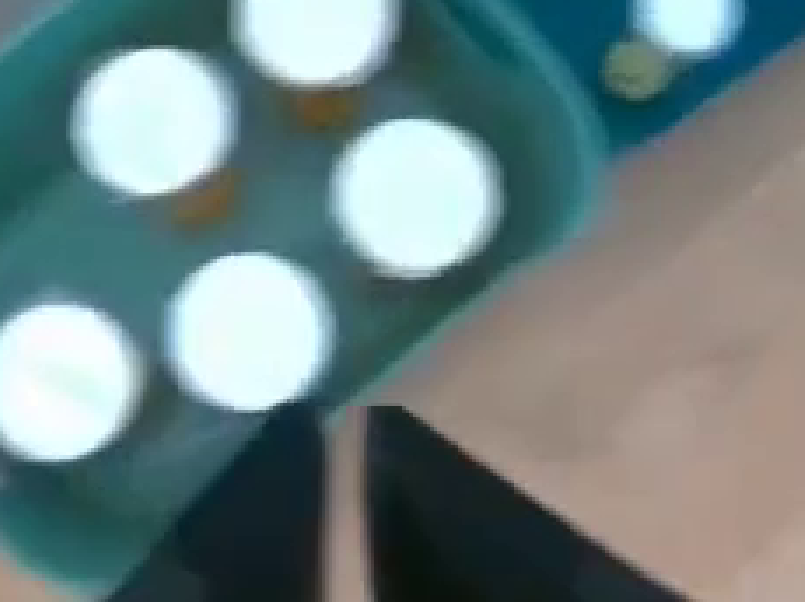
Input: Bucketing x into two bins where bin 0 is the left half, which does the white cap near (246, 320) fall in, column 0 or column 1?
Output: Column 0
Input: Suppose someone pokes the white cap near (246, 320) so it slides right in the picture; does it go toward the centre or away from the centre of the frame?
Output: Toward the centre
